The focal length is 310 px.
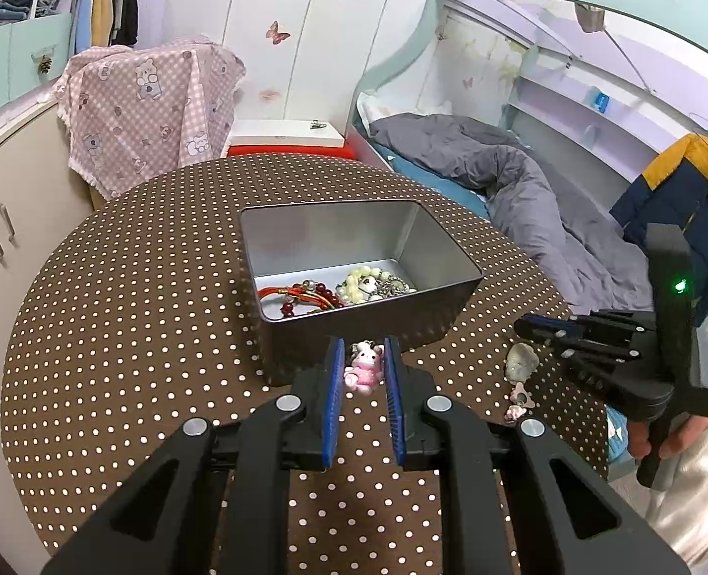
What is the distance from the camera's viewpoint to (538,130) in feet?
5.171

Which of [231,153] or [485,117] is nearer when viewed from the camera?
[231,153]

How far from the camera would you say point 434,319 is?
0.198 meters

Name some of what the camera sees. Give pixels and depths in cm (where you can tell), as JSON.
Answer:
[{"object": "red bead bracelet", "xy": [303, 297]}, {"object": "pale bead bracelet", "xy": [368, 281]}, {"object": "pale shell-like charm", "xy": [521, 363], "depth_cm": 22.5}, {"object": "grey metal tin", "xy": [362, 323], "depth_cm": 16.1}, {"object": "grey duvet", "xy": [536, 187], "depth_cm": 85.1}, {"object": "small pink bunny charm", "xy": [365, 370], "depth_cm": 12.4}]

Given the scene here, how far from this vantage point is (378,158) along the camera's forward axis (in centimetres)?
132.0

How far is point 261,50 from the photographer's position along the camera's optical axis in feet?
3.756

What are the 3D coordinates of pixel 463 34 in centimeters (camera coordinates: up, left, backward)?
(150.9, -64.9, -127.9)

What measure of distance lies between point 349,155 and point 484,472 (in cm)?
153.6

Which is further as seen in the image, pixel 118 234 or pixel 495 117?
pixel 495 117

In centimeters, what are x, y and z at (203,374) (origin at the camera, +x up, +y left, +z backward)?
(-5.6, 9.5, -17.1)

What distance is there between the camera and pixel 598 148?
46.19 inches

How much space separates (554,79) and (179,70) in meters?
2.067

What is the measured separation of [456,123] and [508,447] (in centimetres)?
169.0

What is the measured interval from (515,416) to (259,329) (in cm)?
18.3

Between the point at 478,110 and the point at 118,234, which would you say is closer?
the point at 118,234

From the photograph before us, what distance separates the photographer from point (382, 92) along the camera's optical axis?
4.884 ft

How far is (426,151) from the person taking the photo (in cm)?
122.0

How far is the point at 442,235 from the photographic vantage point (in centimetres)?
22.2
